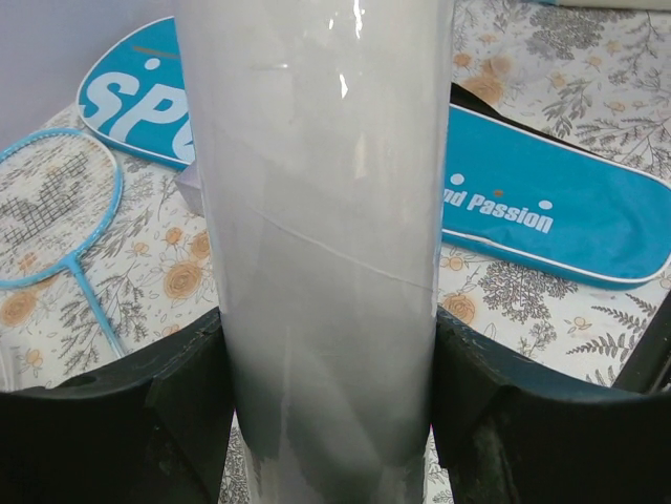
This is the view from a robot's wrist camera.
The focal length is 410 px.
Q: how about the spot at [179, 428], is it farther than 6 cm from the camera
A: Yes.
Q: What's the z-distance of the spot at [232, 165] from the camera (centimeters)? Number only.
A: 7.9
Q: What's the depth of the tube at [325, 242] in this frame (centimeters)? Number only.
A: 8.0
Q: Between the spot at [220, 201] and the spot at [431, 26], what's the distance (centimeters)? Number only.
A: 5.3
